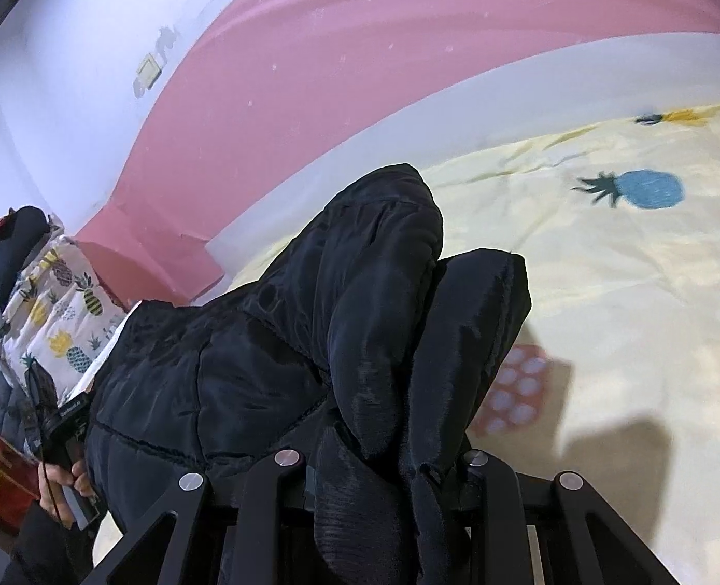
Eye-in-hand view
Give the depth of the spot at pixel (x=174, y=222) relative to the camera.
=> roughly 96.0 centimetres
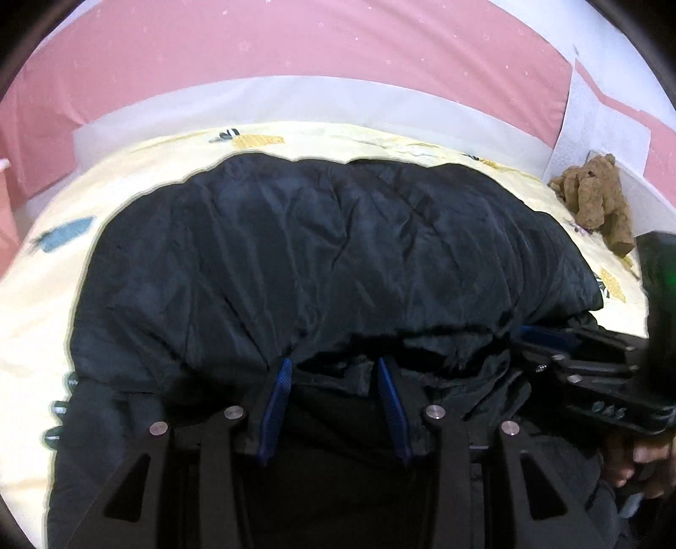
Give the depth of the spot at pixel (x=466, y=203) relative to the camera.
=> roughly 15.8 centimetres
